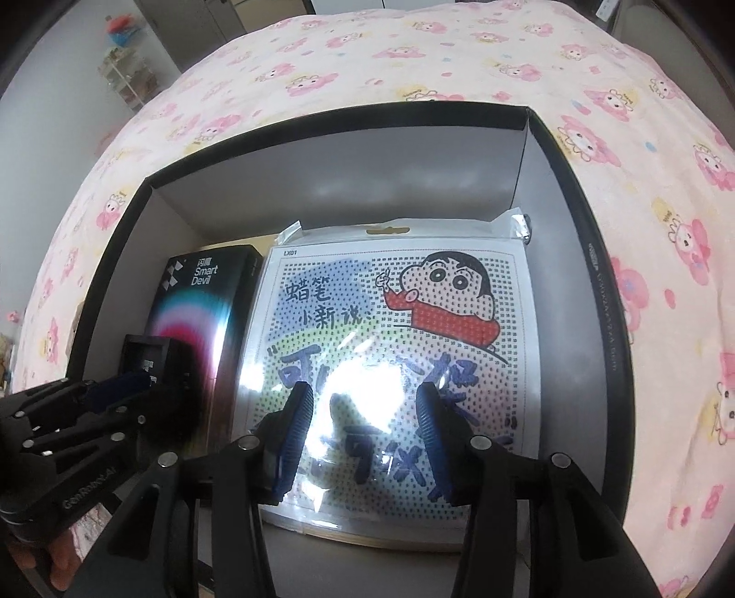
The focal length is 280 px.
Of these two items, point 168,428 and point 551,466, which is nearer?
point 551,466

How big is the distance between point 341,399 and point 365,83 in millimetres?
399

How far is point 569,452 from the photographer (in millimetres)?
83

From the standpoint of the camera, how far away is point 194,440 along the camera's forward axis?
14.7cm

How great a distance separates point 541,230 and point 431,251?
0.221 ft

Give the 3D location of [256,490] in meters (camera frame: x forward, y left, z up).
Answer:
(0.063, 0.029, -0.048)

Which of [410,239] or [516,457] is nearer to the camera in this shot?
[516,457]

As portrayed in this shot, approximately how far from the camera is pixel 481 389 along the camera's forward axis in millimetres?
127

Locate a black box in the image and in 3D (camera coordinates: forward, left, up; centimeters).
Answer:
(592, 276), at (8.1, -8.6, 1.4)

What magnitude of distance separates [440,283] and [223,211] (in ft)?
0.622

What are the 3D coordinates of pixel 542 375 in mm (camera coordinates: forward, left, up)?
(123, -92, -31)

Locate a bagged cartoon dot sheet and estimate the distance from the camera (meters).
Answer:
(395,331), 0.148 meters

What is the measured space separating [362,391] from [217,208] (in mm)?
194

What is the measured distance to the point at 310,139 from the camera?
150mm

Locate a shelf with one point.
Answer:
(123, 73)

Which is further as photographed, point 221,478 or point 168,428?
point 168,428

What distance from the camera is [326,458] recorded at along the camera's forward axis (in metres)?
0.132

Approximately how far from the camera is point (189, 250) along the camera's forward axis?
23.7cm

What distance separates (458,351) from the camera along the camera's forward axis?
136 mm

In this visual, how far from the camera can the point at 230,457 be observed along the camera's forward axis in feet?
0.223

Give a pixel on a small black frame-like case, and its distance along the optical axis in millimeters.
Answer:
(147, 357), 167 millimeters
